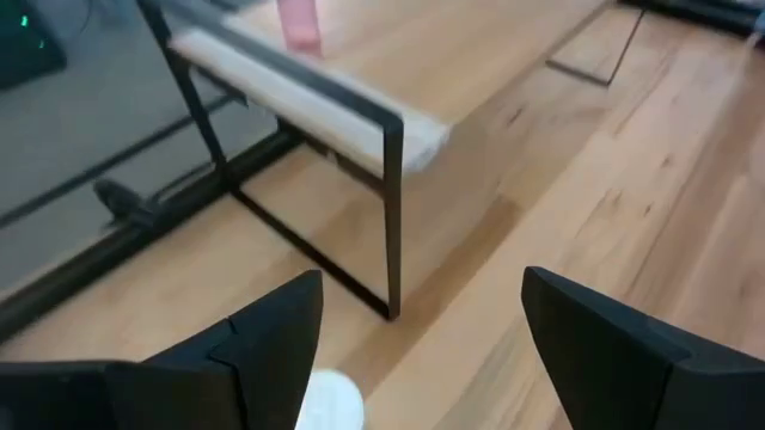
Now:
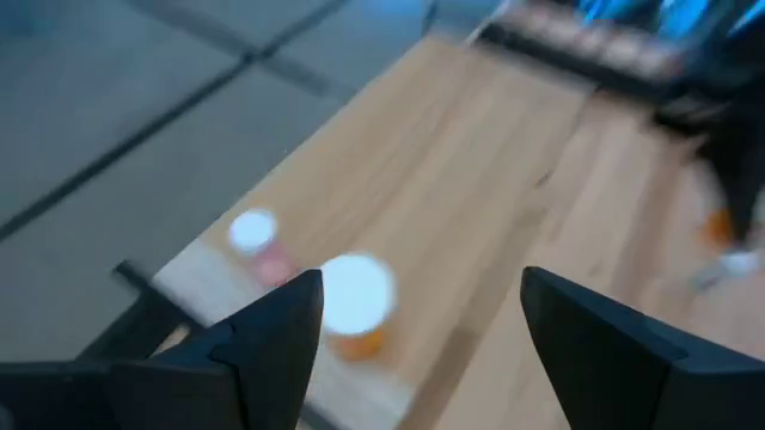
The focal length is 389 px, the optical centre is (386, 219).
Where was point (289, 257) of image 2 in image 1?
[321, 32]
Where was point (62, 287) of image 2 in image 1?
hidden
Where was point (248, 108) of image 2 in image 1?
hidden
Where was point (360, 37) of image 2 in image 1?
hidden
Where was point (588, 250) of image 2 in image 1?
[658, 146]
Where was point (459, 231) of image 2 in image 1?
[513, 26]
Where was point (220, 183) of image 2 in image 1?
hidden
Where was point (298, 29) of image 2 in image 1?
hidden
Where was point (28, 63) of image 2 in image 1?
[112, 49]
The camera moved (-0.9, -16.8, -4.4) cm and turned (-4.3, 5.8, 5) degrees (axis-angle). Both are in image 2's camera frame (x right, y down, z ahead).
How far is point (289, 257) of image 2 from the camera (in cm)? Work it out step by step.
Same point in image 1: (321, 32)
Lens distortion: small
With the camera's turn undone = (321, 32) rotated by (4.3, -5.8, -5) degrees = (258, -2)
Parallax in y = -2 - 257 = -259 px
Pixels from centre = -2 - 219 = -221 px
Depth = (focal length * move down - pixels from centre * move ahead) / parallax = (389 * (-16.8) - (-221) * (-4.4)) / (-259) = (-6535.2 - 972.4) / (-259) = -7507.6 / (-259) = 29.0 cm
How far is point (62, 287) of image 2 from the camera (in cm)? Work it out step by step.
Same point in image 1: hidden, so can't triangulate
Estimated depth ≈ 128.9 cm
